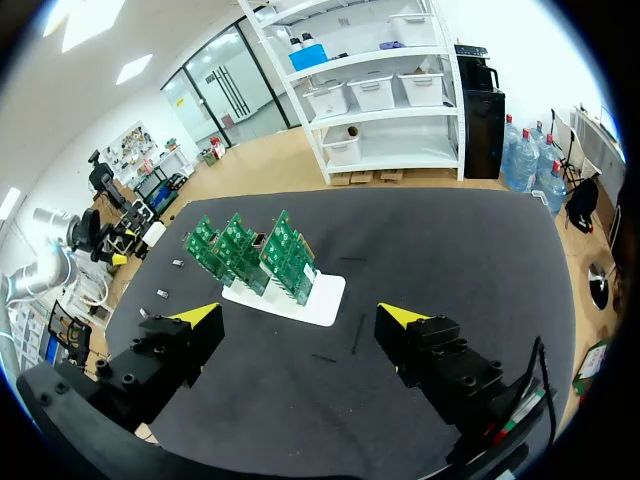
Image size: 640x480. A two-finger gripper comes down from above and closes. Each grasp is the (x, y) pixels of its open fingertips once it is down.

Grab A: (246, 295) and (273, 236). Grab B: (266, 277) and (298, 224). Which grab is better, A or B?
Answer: B

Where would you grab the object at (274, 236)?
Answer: [[259, 282], [301, 220]]

